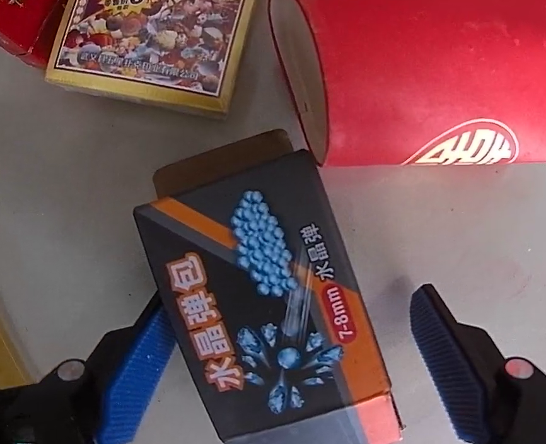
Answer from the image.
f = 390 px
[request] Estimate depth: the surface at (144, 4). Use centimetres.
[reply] Along the camera's viewing axis, the surface at (144, 4) is 9.8 cm out.
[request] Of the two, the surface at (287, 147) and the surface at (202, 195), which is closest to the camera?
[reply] In this photo, of the surface at (287, 147) and the surface at (202, 195), the one closer to the camera is the surface at (202, 195).
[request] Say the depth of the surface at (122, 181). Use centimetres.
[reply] The range from the camera to the surface at (122, 181) is 12.6 cm.
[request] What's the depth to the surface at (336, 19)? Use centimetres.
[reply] The distance from the camera to the surface at (336, 19) comes out to 7.4 cm.
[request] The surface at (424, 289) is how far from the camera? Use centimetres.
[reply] The surface at (424, 289) appears at a camera distance of 10.7 cm.
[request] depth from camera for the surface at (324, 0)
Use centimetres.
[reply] From where the picture was taken, the surface at (324, 0) is about 7.5 cm away.
